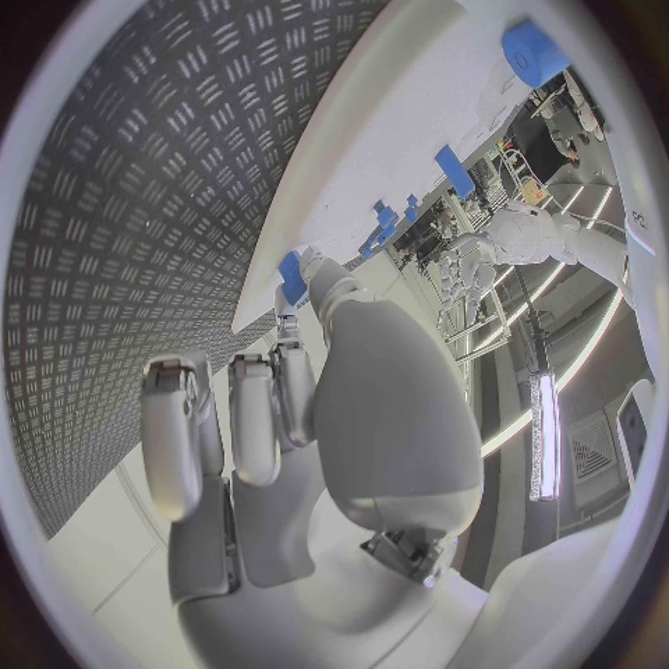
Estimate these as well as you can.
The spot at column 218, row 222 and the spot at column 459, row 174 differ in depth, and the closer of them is the spot at column 218, row 222.
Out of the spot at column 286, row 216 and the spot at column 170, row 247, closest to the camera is the spot at column 170, row 247.
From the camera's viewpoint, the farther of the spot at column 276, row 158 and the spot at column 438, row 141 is the spot at column 438, row 141.
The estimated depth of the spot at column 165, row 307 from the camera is 3 inches.
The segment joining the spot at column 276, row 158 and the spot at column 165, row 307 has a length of 3 inches.
